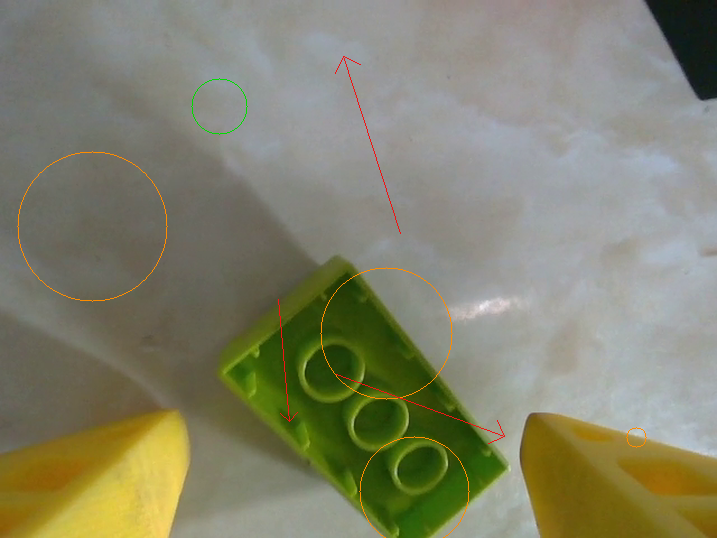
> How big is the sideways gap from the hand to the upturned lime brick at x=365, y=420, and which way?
Right 0.1 inches.
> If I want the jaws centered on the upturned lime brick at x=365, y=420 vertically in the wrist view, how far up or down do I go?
Up 0.1 inches.
